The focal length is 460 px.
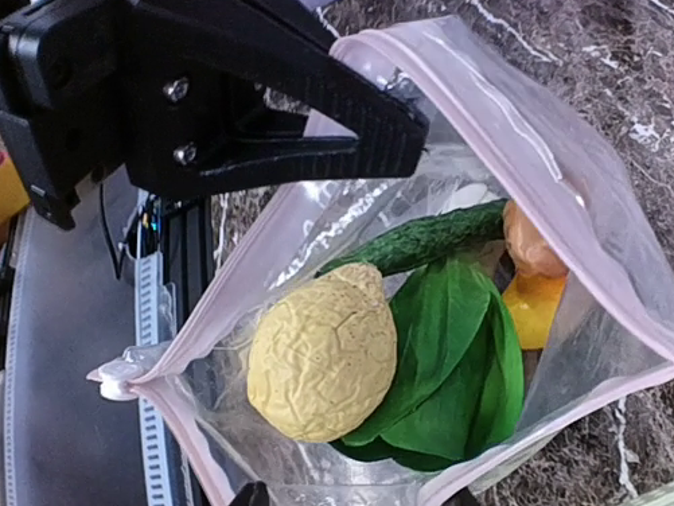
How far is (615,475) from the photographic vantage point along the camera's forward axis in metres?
0.26

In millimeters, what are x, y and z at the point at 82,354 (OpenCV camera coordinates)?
(-347, 135, 553)

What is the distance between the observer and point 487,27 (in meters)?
0.47

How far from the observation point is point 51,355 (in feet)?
1.93

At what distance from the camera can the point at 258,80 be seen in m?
0.10

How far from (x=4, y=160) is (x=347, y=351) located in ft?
2.68

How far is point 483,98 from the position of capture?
0.300 feet

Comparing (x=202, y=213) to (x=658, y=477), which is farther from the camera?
(x=202, y=213)

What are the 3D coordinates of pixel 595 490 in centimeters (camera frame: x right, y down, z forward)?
(18.6, 17.1, 26.6)

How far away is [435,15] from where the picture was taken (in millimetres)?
508

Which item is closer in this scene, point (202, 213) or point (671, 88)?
point (671, 88)

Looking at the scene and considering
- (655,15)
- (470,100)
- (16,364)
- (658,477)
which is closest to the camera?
(470,100)

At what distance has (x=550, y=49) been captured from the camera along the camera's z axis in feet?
1.37

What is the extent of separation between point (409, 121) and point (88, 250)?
65.7 centimetres

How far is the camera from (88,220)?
663 millimetres

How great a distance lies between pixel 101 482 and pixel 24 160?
51.1 cm

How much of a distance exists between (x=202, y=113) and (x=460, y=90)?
0.07 meters

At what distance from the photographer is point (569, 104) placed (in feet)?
1.27

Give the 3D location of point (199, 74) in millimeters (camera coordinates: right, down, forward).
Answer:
(-35, -46, 110)

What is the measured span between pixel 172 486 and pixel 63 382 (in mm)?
260

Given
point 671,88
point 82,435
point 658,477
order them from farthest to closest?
point 82,435
point 671,88
point 658,477

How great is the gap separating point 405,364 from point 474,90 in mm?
130

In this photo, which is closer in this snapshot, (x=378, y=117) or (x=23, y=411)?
(x=378, y=117)
